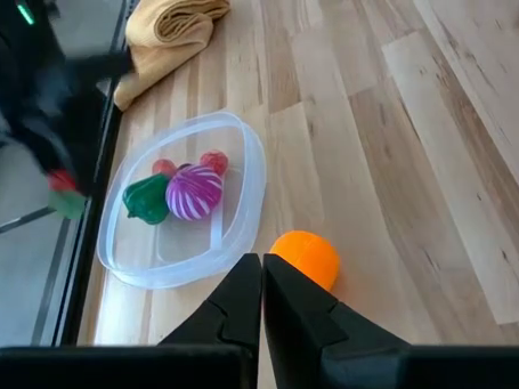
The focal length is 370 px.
**Question:** What's the approach distance from the fingertips to the magenta striped toy vegetable located at column 194, row 191 in cm? Return JSON.
**Answer:** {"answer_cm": 22.4}

**Question:** How far does the TCP still need to travel forward to reach the level of the glossy green toy vegetable located at column 145, row 196 in cm? Return JSON.
**Answer:** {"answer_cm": 23.7}

**Question:** How far left or right should I steer the arm to line up with the glossy green toy vegetable located at column 145, row 196 in cm? Return JSON. Count right as positive.
**Answer:** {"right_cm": -9.5}

**Question:** Exercise: find the lateral displacement from the fingertips to the magenta striped toy vegetable located at column 194, row 191. Report lengths in cm. Return JSON. Positive means right.
**Answer:** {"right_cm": -4.6}

